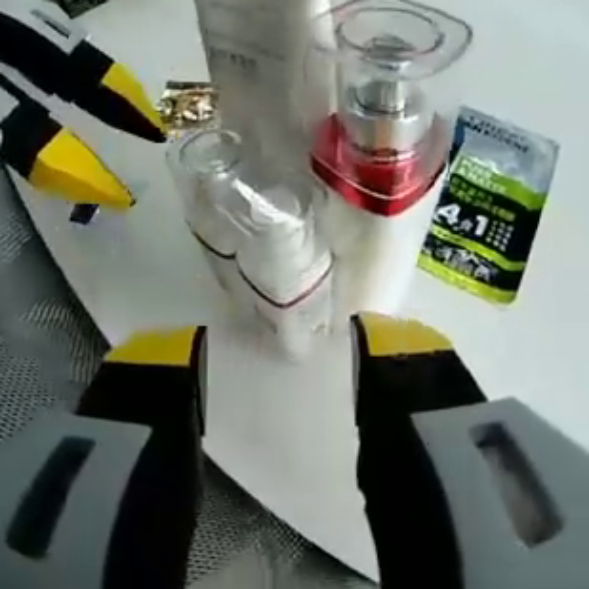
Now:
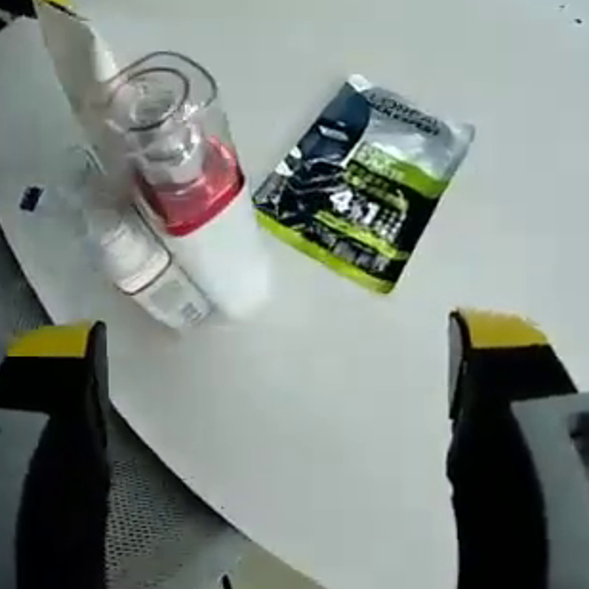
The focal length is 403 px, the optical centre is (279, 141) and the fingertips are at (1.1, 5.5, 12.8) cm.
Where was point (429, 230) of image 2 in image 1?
[537, 240]
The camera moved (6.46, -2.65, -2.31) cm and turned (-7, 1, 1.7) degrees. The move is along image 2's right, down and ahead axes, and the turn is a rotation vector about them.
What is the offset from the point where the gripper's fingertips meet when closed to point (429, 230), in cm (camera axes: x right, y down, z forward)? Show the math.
Same point in image 1: (537, 240)
Lens distortion: too large to triangulate
Depth ~ 24.9 cm
Right of the camera ~ 9.9 cm
Down from the camera ~ 5.9 cm
From the fingertips = (right, down, depth) - fingertips = (9.9, 5.9, 24.9) - (1.1, 5.5, 12.8) = (8.8, 0.4, 12.1) cm
Would closing now pinch that exact spot? no
